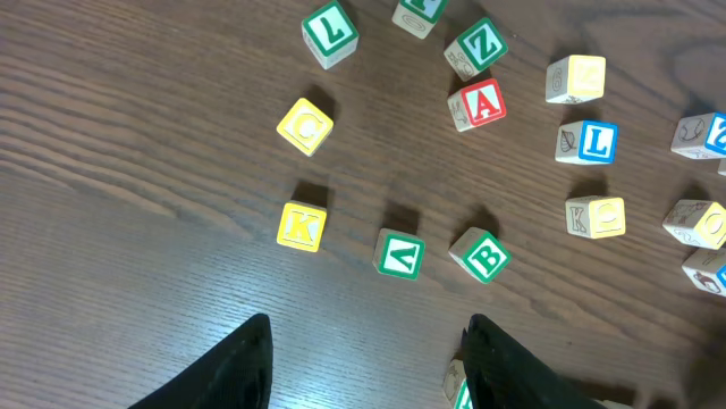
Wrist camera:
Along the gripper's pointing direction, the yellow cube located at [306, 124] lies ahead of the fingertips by 186 millimetres.
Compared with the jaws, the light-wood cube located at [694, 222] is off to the right.
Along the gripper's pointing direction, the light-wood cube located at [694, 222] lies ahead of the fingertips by 194 millimetres.
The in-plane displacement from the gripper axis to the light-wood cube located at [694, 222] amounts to 272 millimetres to the right and 73 millimetres down.
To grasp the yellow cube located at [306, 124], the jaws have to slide left.
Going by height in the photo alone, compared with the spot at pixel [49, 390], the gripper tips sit higher.
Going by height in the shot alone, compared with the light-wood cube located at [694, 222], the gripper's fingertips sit lower.
